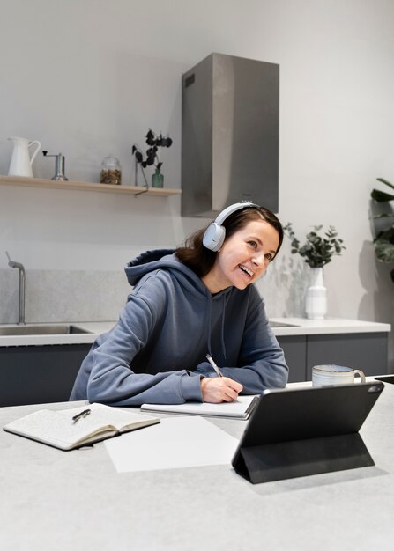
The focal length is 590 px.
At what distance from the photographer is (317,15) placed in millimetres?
3992

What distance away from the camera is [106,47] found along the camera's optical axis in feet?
10.8

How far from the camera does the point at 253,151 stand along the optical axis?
3.27 meters

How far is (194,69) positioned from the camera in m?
3.38

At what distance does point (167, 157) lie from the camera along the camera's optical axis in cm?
346

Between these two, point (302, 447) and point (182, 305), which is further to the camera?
point (182, 305)

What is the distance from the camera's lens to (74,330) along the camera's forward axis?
3002 mm

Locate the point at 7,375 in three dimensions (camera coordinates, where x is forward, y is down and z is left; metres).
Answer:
(2.45, 0.42, 0.79)

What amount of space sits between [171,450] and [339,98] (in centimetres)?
354

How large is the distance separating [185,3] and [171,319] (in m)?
2.56

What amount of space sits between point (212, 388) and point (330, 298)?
2.72 metres

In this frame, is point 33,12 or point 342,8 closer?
point 33,12

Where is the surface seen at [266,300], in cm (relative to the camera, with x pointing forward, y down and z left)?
(376, 16, -45)

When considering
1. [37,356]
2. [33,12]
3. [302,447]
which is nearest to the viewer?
[302,447]

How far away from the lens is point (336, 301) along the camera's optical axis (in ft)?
13.2

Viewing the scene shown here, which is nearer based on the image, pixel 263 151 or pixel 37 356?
pixel 37 356

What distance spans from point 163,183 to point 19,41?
106 cm

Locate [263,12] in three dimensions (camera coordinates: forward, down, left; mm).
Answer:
(3787, -1701, -427)

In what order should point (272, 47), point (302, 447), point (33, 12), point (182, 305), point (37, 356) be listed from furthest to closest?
1. point (272, 47)
2. point (33, 12)
3. point (37, 356)
4. point (182, 305)
5. point (302, 447)

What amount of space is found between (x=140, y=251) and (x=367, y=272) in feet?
5.62

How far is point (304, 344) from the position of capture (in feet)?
10.3

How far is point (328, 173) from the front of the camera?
3988mm

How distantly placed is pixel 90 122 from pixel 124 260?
2.60 ft
